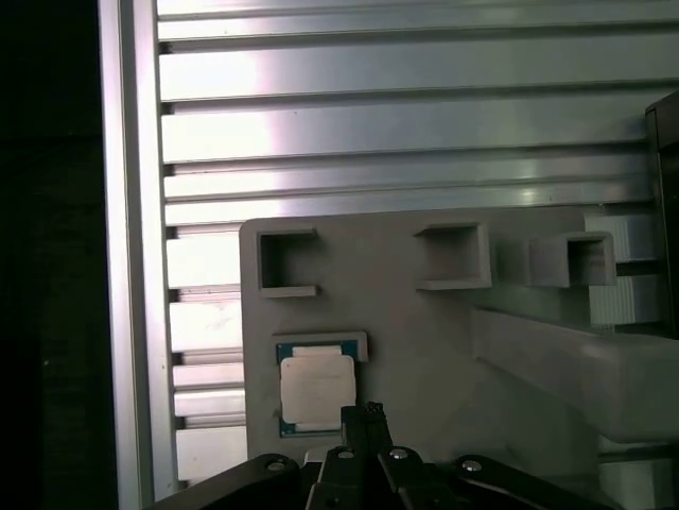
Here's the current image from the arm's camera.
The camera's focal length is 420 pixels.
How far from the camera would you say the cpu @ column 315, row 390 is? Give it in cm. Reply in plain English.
The distance from the camera to the cpu @ column 315, row 390 is 24.3 centimeters.
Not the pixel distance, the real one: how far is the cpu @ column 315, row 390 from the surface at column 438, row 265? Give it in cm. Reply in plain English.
Between the cpu @ column 315, row 390 and the surface at column 438, row 265, the distance is 10.6 centimeters.
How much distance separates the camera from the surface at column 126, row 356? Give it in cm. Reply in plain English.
Measured from the camera, the surface at column 126, row 356 is 26.3 centimeters away.
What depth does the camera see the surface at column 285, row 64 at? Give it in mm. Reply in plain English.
The estimated depth of the surface at column 285, row 64 from the camera is 271 millimeters.
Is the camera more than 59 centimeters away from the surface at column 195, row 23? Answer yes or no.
No.
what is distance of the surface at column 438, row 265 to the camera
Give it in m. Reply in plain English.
From the viewpoint of this photo, the surface at column 438, row 265 is 0.262 meters away.
